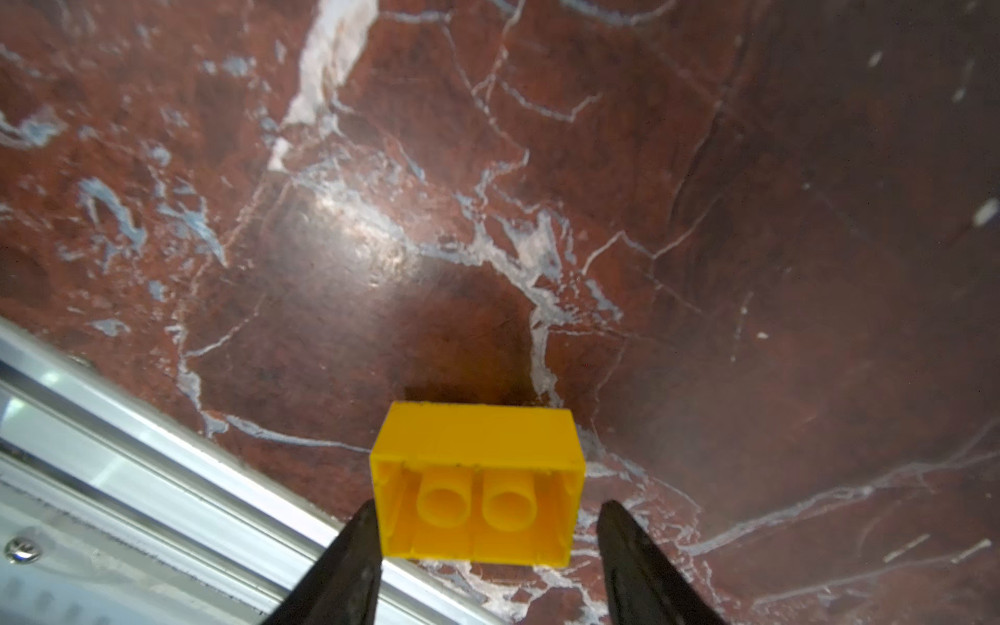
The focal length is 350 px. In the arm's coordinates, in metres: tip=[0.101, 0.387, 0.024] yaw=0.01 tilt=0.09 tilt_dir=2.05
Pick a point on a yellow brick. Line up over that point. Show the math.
Yellow brick: pixel (476, 438)
Where the gripper would land: (491, 513)
Error right in the image ≈ -0.004 m
Error up in the image ≈ 0.022 m
Image right, in the arm's axes = (cos(yaw), sin(yaw)) = (cos(0.01), sin(0.01)) = (1.000, 0.010)
Image up, in the arm's axes = (-sin(yaw), cos(yaw)) = (-0.010, 1.000)
Move = error right · image right + error up · image up = -0.004 · (1.000, 0.010) + 0.022 · (-0.010, 1.000) = (-0.004, 0.022) m
Target = tip + move = (0.101, 0.387) + (-0.004, 0.022) = (0.097, 0.409) m
Distance to move = √((-0.004)² + 0.022²) = 0.022 m
Lined up to begin with (within 0.02 m)? 0.022 ≥ 0.02, so no
